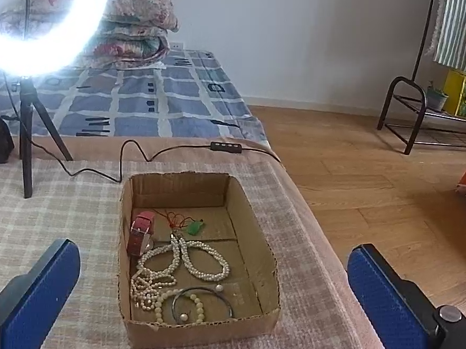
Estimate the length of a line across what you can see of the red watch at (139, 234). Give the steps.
Real span ≈ 6.0 cm
Edge pixels: (138, 257), (141, 211)
Span in pixels = √((141 - 138)² + (257 - 211)²) = 46 px
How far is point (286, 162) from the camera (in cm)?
139.3
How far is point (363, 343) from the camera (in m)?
0.321
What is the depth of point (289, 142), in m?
1.562
